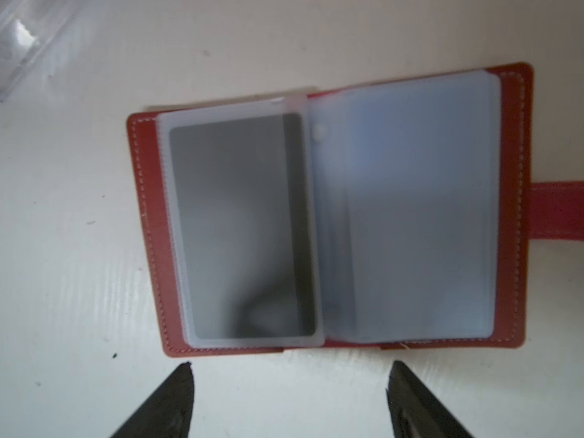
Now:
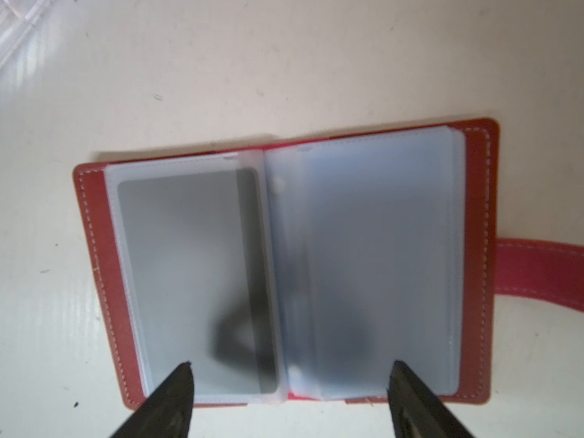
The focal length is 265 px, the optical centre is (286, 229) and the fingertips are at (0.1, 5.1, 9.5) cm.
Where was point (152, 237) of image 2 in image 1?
[201, 184]
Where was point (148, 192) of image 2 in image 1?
[199, 139]
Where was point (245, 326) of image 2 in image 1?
[287, 268]
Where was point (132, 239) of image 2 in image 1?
[181, 185]
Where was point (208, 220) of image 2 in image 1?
[254, 165]
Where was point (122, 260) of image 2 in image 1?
[169, 206]
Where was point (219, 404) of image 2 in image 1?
[256, 350]
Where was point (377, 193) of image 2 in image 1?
[416, 137]
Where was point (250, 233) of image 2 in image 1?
[294, 178]
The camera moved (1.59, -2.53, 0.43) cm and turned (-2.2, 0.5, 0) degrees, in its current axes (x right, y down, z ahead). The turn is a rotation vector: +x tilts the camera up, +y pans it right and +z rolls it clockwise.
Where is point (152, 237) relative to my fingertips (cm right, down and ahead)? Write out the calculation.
In image 1: (201, 184)
Lens distortion: small
Corrected for the turn = (201, 184) rotated by (2.2, -0.5, 0) degrees = (198, 173)
Disparity in y = 173 - 237 = -64 px
Pixels from centre = 173 - 229 = -56 px
Depth = (focal length * move down - pixels from centre * move ahead) / disparity = (265 * (-2.53) - (-56) * 0.43) / (-64) = (-670.45 - (-24.08)) / (-64) = -646.37 / (-64) = 10.1 cm
Right of the camera = (x - centre x) * depth / focal length = (152 - 286) * 10.1 / 265 = -5.1 cm
Down from the camera = (y - centre y) * depth / focal length = (237 - 229) * 10.1 / 265 = 0.3 cm
From the fingertips = (right, down, depth) - fingertips = (-5.1, 0.3, 10.1) - (0.1, 5.1, 9.5) = (-5.2, -4.8, 0.6) cm
If I closed now, would that point be between the fingertips? no
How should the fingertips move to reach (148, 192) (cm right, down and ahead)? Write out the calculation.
In image 1: (199, 139)
Lens distortion: small
Corrected for the turn = (199, 139) rotated by (2.2, -0.5, 0) degrees = (195, 127)
Disparity in y = 127 - 192 = -65 px
Pixels from centre = 127 - 229 = -102 px
Depth = (focal length * move down - pixels from centre * move ahead) / disparity = (265 * (-2.53) - (-102) * 0.43) / (-65) = (-670.45 - (-43.86)) / (-65) = -626.59 / (-65) = 9.6 cm
Right of the camera = (x - centre x) * depth / focal length = (148 - 286) * 9.6 / 265 = -5.0 cm
Down from the camera = (y - centre y) * depth / focal length = (192 - 229) * 9.6 / 265 = -1.3 cm
From the fingertips = (right, down, depth) - fingertips = (-5.0, -1.3, 9.6) - (0.1, 5.1, 9.5) = (-5.1, -6.4, 0.1) cm
If I closed now, would that point be between the fingertips? no
